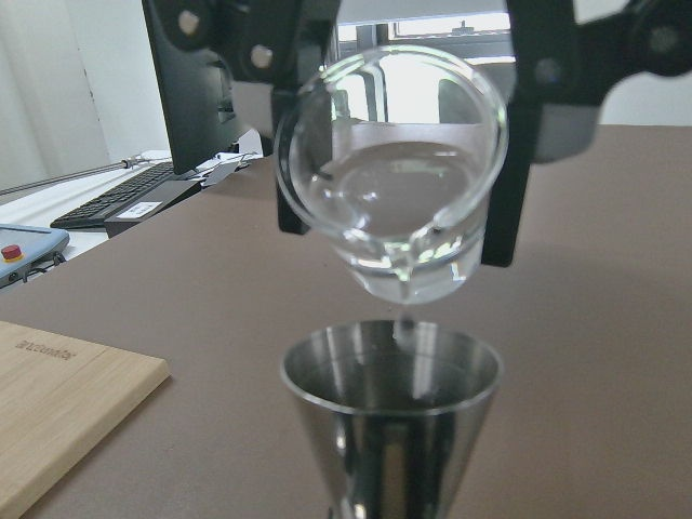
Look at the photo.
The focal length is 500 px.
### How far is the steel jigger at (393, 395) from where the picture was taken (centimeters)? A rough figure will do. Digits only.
13

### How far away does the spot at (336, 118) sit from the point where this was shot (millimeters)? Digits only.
127

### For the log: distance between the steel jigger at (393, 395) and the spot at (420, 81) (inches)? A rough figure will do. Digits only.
3

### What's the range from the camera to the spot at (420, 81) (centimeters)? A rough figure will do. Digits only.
12

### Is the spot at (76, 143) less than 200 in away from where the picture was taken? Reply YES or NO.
YES.

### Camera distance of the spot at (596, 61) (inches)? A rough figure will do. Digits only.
4

